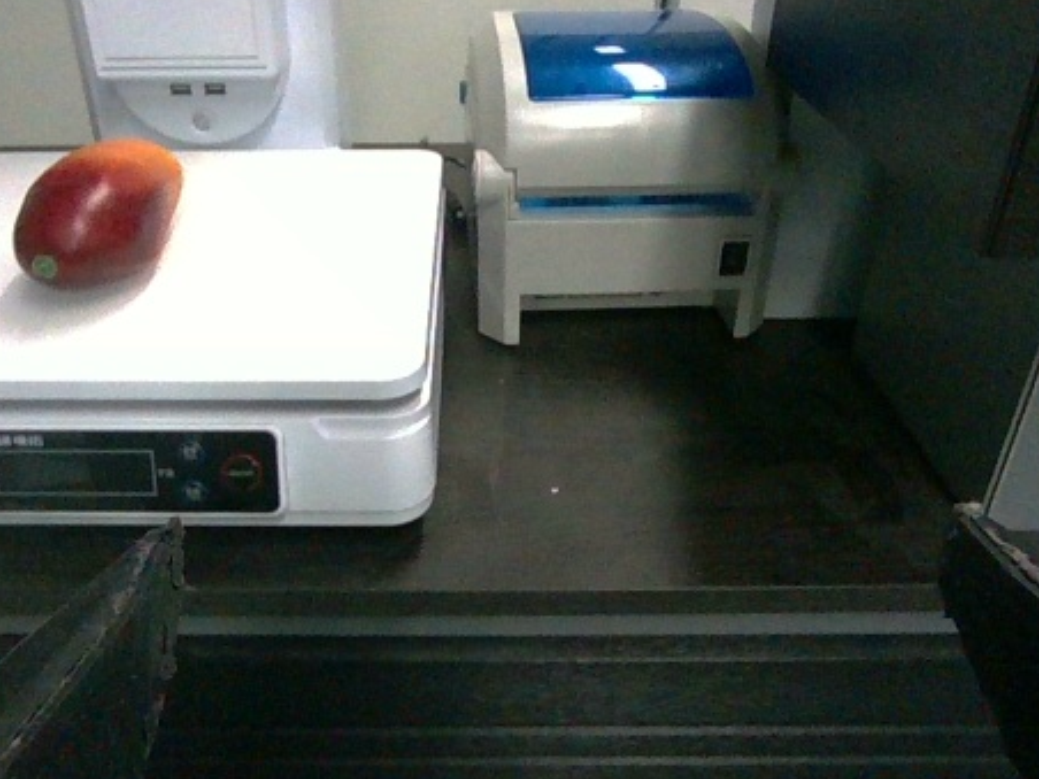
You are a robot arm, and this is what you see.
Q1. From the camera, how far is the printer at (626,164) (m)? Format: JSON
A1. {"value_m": 0.506}

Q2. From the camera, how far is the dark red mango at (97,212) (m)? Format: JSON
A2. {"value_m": 0.407}

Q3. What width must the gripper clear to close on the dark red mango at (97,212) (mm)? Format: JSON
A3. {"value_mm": 64}

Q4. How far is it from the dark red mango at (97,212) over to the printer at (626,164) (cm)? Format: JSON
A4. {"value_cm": 27.1}

